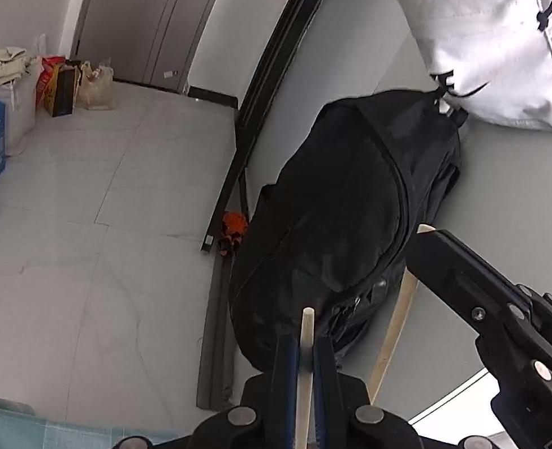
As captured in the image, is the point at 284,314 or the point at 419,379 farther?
the point at 284,314

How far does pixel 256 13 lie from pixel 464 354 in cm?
219.4

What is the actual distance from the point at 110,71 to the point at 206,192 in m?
0.984

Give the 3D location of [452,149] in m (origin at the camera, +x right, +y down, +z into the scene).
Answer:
(0.203, -0.092, 0.364)

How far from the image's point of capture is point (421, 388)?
1.209 feet

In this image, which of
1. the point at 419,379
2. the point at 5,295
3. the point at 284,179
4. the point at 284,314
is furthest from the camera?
the point at 5,295

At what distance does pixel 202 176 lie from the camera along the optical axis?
4.847 feet

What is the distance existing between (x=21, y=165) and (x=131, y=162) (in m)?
0.483

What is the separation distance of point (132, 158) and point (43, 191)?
0.446m

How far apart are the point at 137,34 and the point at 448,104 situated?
218.0 cm

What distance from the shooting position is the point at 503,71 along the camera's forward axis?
24.3cm

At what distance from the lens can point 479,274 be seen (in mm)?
106

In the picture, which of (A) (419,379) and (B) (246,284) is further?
(B) (246,284)

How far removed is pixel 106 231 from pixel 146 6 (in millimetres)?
1622

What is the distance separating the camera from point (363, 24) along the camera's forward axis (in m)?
0.756

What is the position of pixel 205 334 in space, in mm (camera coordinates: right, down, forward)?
(-192, 288, 880)

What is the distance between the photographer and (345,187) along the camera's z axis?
1.241ft

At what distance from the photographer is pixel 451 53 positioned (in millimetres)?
253

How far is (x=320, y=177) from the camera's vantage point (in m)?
0.426

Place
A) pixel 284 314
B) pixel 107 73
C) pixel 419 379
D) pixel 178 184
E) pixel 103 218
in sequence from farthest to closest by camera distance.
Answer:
pixel 107 73
pixel 178 184
pixel 103 218
pixel 284 314
pixel 419 379

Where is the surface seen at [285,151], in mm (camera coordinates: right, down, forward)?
(29, -230, 1084)

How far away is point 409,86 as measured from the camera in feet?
1.730

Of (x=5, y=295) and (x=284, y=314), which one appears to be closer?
(x=284, y=314)
